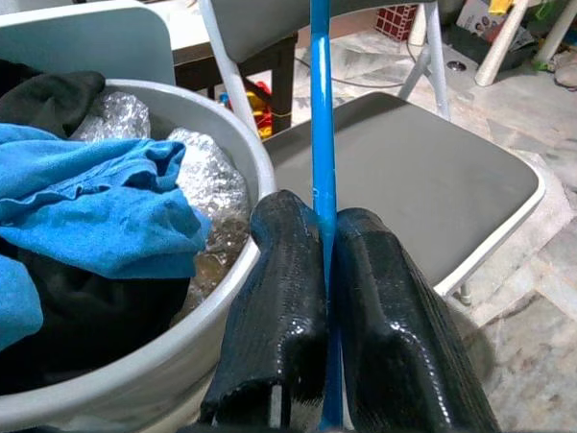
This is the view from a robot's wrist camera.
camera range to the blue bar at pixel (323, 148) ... 10.7 centimeters
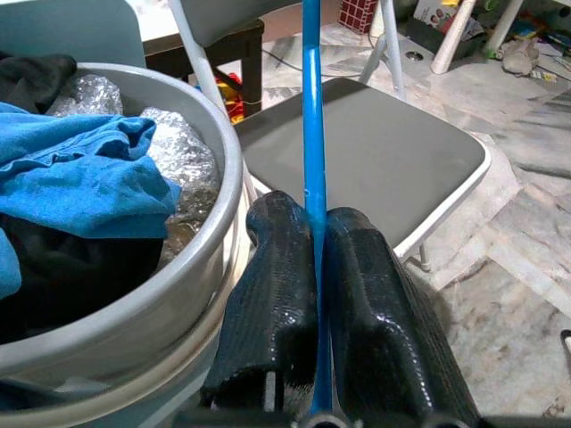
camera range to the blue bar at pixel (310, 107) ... 11.6 centimeters
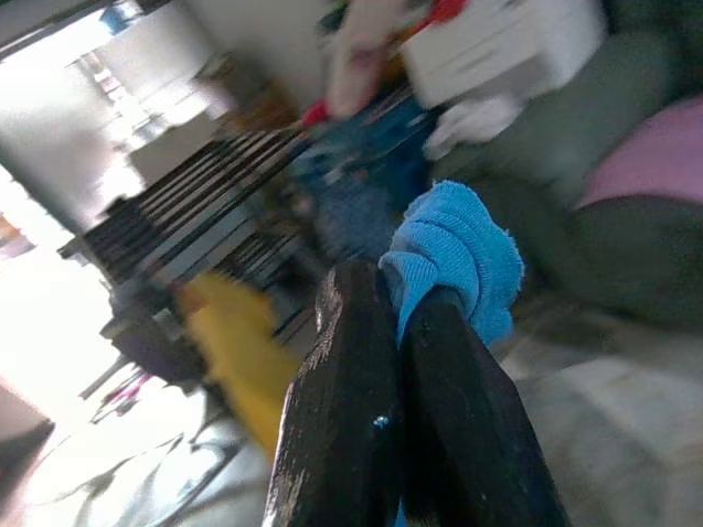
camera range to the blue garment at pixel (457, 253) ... 8.6 centimeters
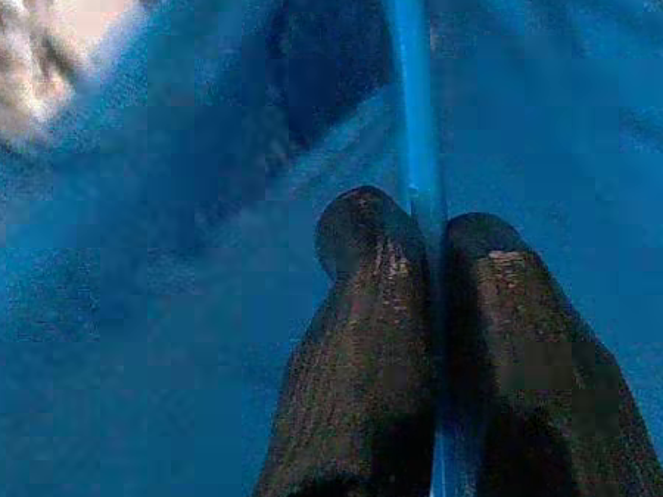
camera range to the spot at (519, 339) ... 6.4 centimeters
